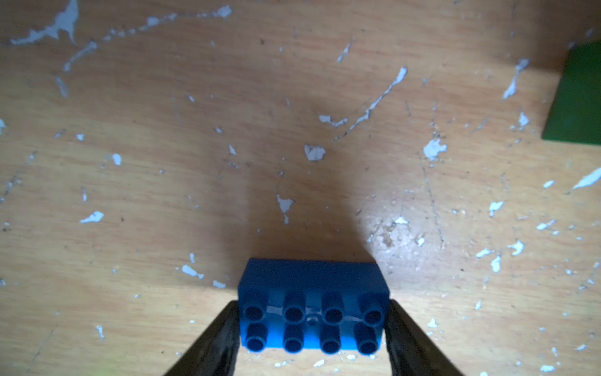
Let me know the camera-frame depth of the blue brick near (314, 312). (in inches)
3.5 in
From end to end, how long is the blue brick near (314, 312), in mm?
62 mm
